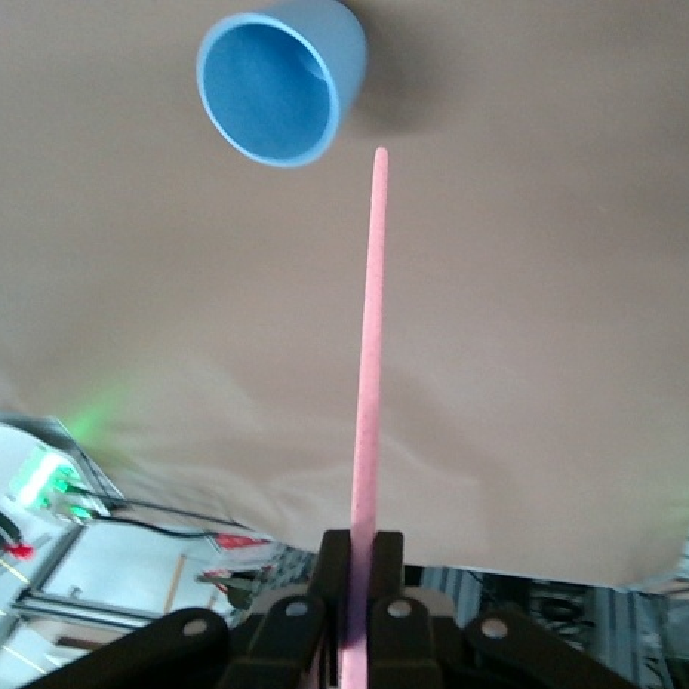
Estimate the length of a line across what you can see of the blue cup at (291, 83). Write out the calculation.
True span ≈ 9.2 cm
Endpoints: (197, 83), (360, 83)
Apparent span = 360 − 197 = 163 px
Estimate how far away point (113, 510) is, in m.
0.961
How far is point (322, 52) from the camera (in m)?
0.286
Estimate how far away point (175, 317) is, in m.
0.598
